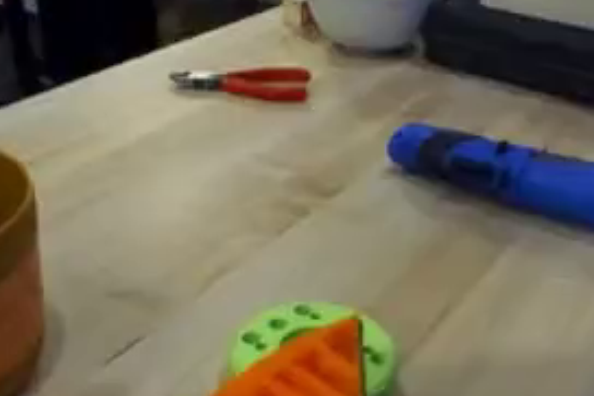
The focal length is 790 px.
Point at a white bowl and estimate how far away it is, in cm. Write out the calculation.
Location: (370, 22)
Edge pixels: (311, 4), (429, 4)
Size in the image = 429 − 311 = 118 px
True size ≈ 12.4 cm
Depth = focal length × true size / size in the image = 790 × 12.4 / 118 = 83.0 cm
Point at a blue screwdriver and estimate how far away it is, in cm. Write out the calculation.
Location: (577, 191)
Edge pixels: (528, 209), (543, 152)
Size in the image = √((543 − 528)² + (209 − 152)²) = 59 px
True size ≈ 4.2 cm
Depth = focal length × true size / size in the image = 790 × 4.2 / 59 = 56.2 cm
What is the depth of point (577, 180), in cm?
56.6
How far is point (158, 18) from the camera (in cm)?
262.2
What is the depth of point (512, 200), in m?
0.595
